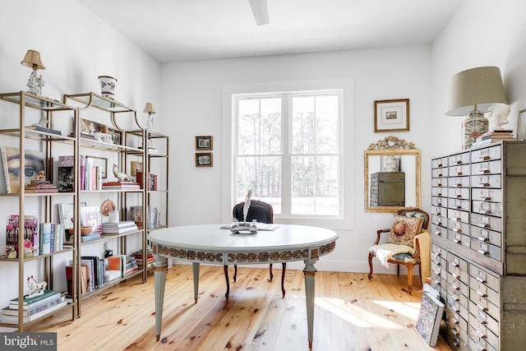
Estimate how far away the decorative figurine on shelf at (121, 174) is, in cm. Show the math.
Edges: (113, 164), (131, 181)
Physical size ≈ 28.1 cm
Apparent size = √((131 − 113)² + (181 − 164)²) = 25 px
Focal length ≈ 330 px
Distance = focal length × physical size ÷ apparent size = 330 × 28.1 ÷ 25 = 370.9 cm
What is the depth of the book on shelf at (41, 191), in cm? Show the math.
Edges: (24, 191), (58, 190)
Physical size ≈ 26.9 cm
Apparent size = √((58 − 24)² + (191 − 190)²) = 34 px
Distance = focal length × physical size ÷ apparent size = 330 × 26.9 ÷ 34 = 261.1 cm
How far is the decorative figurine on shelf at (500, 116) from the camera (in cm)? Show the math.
Edges: (499, 104), (499, 129)
Physical size ≈ 17.1 cm
Apparent size = 129 − 104 = 25 px
Distance = focal length × physical size ÷ apparent size = 330 × 17.1 ÷ 25 = 225.7 cm
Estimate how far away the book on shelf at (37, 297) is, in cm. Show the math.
Edges: (10, 304), (57, 291)
Physical size ≈ 37.9 cm
Apparent size = √((57 − 10)² + (304 − 291)²) = 49 px
Distance = focal length × physical size ÷ apparent size = 330 × 37.9 ÷ 49 = 255.2 cm
